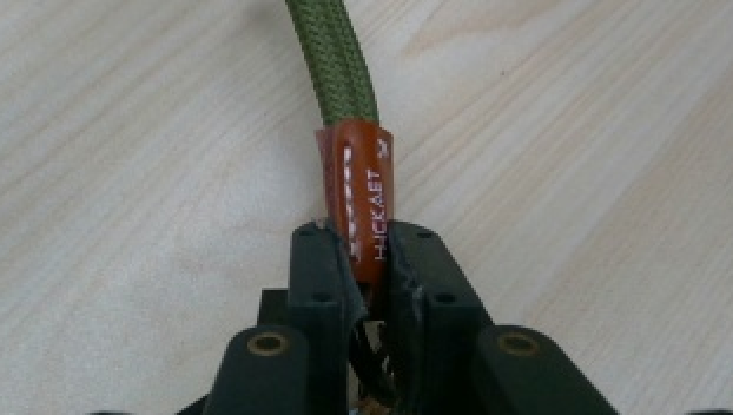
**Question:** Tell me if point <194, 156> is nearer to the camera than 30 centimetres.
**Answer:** Yes.

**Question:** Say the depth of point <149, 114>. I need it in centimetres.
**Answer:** 12.8 centimetres.

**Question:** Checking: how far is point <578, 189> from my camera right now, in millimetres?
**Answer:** 143 millimetres.

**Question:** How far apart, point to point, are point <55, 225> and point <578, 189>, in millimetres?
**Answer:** 134 millimetres.

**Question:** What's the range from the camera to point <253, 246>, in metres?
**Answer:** 0.123 metres.

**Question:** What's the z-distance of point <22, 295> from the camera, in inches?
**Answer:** 4.3 inches.

